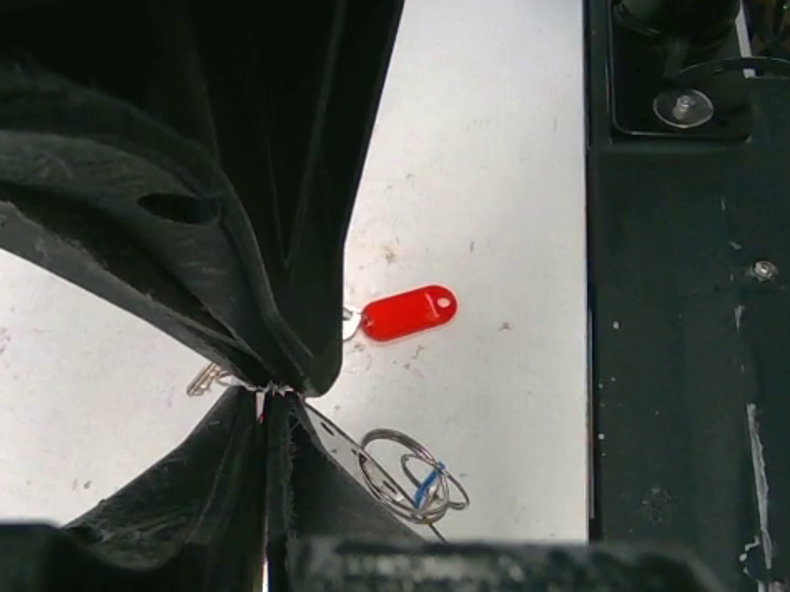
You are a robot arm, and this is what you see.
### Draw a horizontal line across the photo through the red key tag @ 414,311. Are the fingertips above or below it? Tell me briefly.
In the photo, the fingertips are below the red key tag @ 414,311.

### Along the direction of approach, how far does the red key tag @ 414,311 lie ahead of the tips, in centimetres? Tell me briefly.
The approach depth from the fingertips to the red key tag @ 414,311 is about 14.9 centimetres.

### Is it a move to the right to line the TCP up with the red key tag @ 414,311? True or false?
True.

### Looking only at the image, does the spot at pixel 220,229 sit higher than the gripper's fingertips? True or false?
True.

